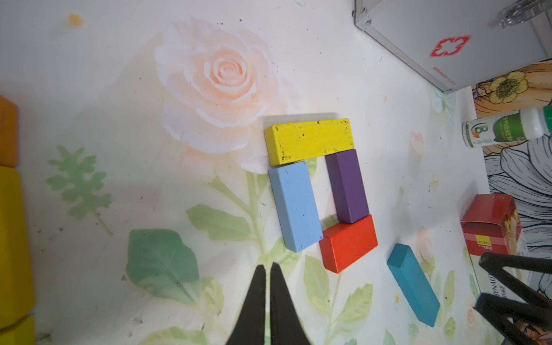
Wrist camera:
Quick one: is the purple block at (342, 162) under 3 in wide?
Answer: yes
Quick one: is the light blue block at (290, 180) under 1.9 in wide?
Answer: yes
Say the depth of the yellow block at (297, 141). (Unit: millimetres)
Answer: 156 mm
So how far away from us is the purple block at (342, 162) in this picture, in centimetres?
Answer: 17.9 cm
